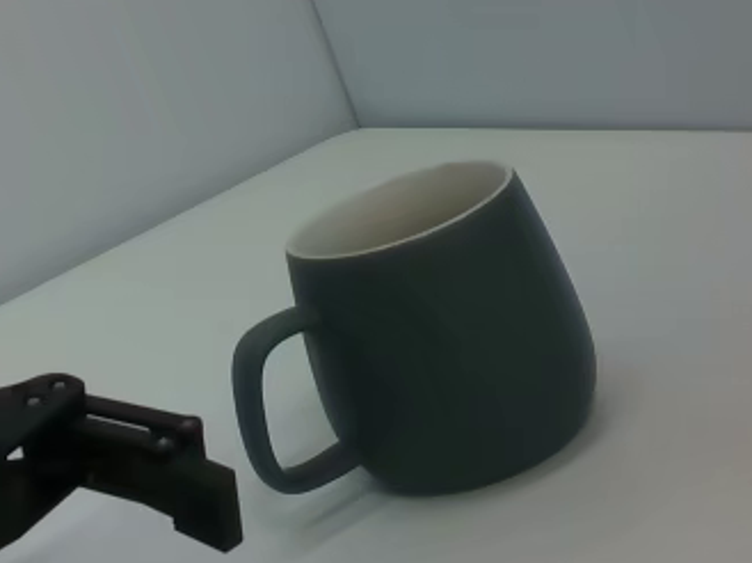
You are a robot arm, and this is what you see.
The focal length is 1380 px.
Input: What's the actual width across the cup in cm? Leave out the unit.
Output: 12.0
